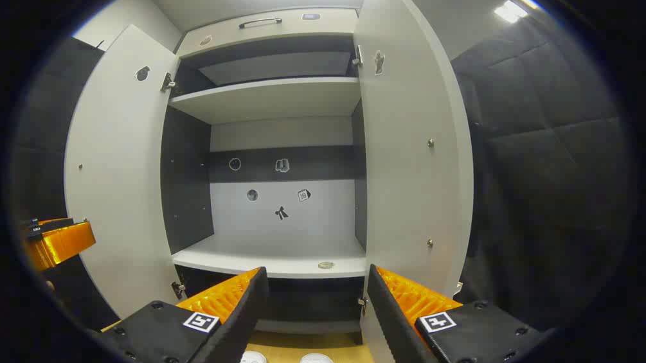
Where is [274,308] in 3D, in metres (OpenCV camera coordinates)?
(-0.128, 0.383, 0.436)

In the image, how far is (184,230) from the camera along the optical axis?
17.86 inches

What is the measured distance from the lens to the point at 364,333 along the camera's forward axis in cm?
32.8

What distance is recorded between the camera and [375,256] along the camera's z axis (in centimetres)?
30.2

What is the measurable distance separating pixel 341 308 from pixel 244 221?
0.437 meters

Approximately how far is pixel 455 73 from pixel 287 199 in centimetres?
119.2

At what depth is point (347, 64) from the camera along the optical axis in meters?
0.559

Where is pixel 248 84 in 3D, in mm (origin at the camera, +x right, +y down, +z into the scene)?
(-163, -244, 385)

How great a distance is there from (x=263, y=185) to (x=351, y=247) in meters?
0.352

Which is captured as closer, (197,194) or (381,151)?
(381,151)

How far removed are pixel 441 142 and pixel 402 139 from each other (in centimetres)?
7.5

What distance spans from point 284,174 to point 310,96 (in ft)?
0.970

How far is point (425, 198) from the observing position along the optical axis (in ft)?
0.529

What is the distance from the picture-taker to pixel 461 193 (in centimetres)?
11.2

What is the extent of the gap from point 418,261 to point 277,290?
0.527 metres

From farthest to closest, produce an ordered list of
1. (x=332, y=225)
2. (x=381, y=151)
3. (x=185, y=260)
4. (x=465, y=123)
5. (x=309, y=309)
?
(x=332, y=225), (x=309, y=309), (x=185, y=260), (x=381, y=151), (x=465, y=123)

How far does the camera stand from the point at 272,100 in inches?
18.99

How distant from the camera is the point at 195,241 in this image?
497 mm

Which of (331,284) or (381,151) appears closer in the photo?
(381,151)

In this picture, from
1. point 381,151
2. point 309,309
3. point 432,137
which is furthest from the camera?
point 309,309

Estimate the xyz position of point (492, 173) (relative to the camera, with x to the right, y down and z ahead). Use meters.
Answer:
(0.770, -0.045, 0.699)

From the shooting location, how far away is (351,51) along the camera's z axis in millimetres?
472
